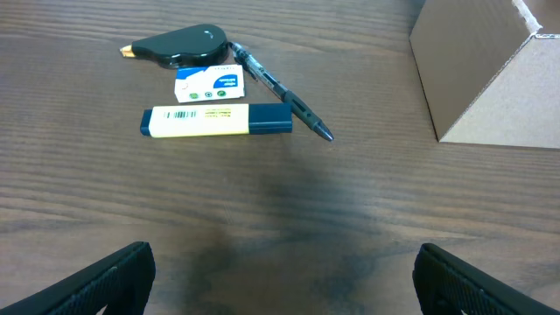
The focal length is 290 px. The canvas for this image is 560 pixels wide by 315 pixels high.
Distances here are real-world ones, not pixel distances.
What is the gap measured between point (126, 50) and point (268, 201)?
7.80 inches

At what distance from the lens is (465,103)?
0.646 ft

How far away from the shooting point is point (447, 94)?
0.711ft

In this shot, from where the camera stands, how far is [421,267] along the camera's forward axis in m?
0.092

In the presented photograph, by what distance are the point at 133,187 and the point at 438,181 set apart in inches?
8.78

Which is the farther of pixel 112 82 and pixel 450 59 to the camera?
pixel 112 82

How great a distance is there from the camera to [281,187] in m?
0.205

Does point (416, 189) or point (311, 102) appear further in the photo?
point (311, 102)

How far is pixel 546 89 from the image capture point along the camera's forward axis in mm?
174

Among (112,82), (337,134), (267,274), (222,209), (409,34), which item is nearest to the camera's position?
(267,274)

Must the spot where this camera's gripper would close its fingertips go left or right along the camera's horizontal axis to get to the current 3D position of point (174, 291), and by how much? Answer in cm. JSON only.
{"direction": "left", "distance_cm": 6.3}

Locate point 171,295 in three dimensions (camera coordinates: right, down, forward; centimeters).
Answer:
(-6.6, 8.2, 16.7)

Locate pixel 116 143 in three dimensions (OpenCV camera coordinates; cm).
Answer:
(-12.9, -1.2, 22.0)

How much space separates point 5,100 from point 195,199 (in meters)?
0.195

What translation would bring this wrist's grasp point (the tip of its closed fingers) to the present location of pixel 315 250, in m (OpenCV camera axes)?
(0.022, 0.026, 0.088)

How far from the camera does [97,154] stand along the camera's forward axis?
0.703 feet

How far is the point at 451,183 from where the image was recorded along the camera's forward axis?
0.210 metres

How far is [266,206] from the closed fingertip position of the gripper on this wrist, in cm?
10.2

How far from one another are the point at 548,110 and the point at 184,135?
0.840 ft

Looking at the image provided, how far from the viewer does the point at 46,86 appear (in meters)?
0.248

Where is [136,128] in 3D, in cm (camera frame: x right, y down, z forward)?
(-11.8, -2.4, 22.7)

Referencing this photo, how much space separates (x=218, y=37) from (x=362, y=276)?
0.230 metres

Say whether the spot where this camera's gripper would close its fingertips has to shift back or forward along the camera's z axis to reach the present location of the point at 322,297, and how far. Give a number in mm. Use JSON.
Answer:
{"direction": "forward", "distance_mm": 74}

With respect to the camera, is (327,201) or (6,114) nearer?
(327,201)

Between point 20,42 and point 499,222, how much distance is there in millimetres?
444

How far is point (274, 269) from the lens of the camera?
0.177 metres

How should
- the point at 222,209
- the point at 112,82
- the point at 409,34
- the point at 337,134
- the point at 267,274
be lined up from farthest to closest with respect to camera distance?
the point at 409,34, the point at 112,82, the point at 337,134, the point at 222,209, the point at 267,274
